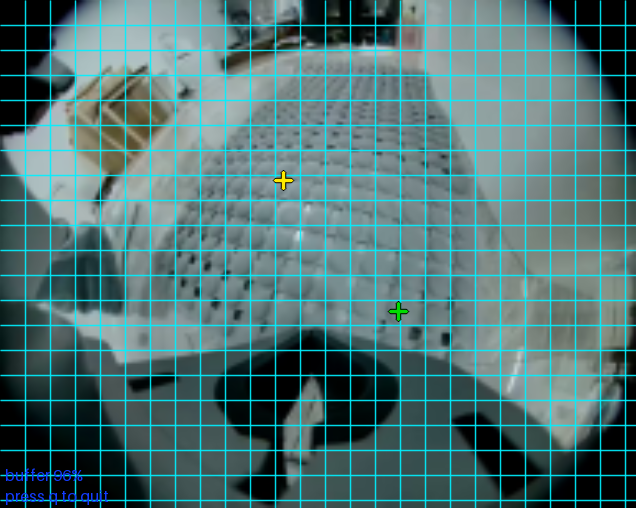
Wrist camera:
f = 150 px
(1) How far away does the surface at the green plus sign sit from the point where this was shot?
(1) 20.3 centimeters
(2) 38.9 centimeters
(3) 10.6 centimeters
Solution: (3) 10.6 centimeters
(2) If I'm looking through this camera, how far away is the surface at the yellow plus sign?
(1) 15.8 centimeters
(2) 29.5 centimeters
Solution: (1) 15.8 centimeters
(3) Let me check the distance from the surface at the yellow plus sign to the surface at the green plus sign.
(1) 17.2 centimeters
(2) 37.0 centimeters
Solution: (1) 17.2 centimeters
